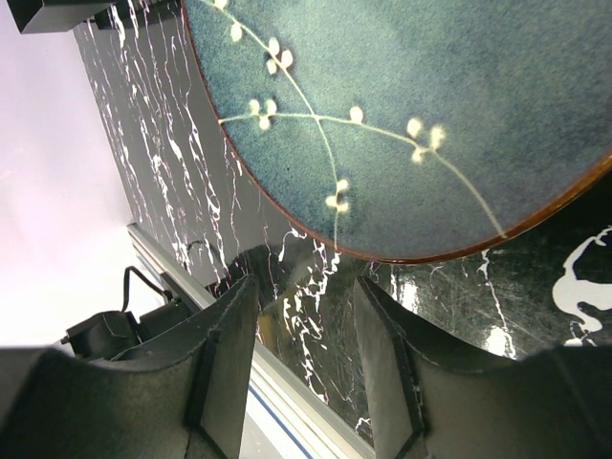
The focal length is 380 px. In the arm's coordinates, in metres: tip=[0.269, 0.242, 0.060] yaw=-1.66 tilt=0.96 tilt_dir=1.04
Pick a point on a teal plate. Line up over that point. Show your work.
Teal plate: pixel (419, 129)
Spot straight below the gripper: (390, 242)
Offset right in the image ~ 0.018 m
Offset up in the image ~ 0.058 m
Image right, in the arm's axes = (cos(yaw), sin(yaw)) = (cos(-1.66), sin(-1.66)) = (-0.089, -0.996)
Image up, in the arm's axes = (-sin(yaw), cos(yaw)) = (0.996, -0.089)
Move = offset right * image right + offset up * image up = 0.018 * (-0.089, -0.996) + 0.058 * (0.996, -0.089) = (0.056, -0.023) m
New position = tip + move = (0.269, 0.242) + (0.056, -0.023) = (0.325, 0.219) m
Distance to move = sqrt(0.056**2 + (-0.023)**2) = 0.061 m
Already lined up (within 0.02 m)? 0.061 >= 0.02, so no
